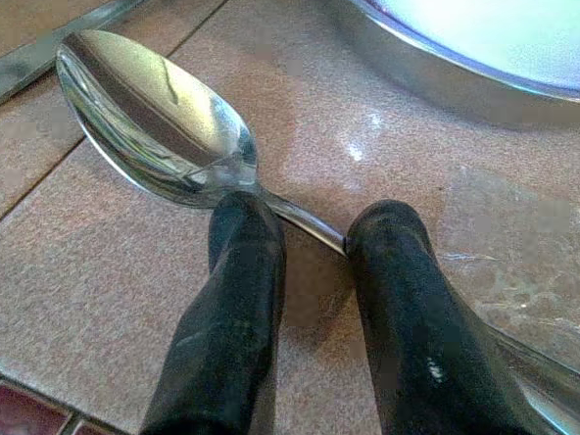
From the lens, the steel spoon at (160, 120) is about 124 millimetres away.
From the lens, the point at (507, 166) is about 146 millimetres away.
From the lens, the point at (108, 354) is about 93 millimetres away.
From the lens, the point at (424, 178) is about 134 millimetres away.
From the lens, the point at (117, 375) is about 91 millimetres away.
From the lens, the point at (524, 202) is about 138 millimetres away.
